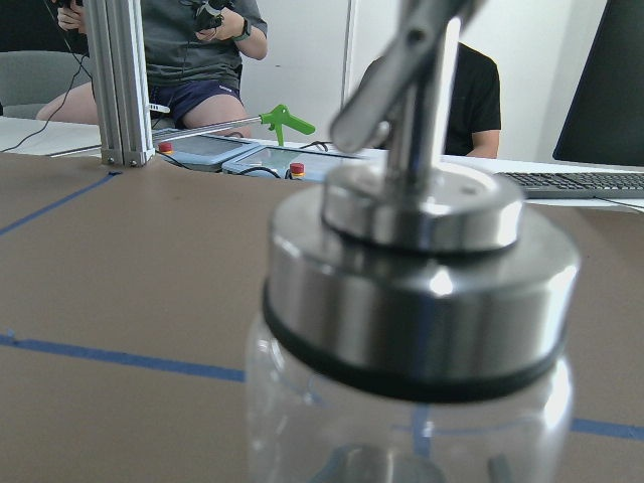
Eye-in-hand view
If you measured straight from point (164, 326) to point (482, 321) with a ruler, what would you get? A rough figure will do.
roughly 22 cm
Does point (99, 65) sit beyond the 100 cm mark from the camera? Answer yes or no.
no
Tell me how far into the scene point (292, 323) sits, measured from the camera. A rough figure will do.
roughly 23 cm
